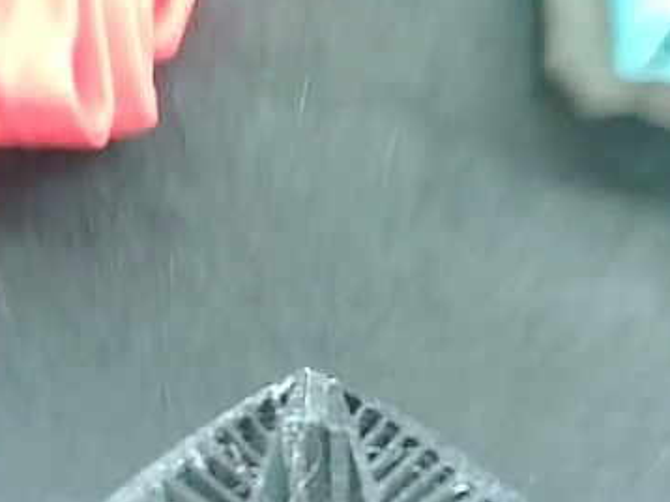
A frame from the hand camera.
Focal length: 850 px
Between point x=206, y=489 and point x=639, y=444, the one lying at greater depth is point x=639, y=444.
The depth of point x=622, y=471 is 0.219 m.
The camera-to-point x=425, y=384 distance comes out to 0.218 m.
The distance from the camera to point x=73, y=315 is 0.215 m.
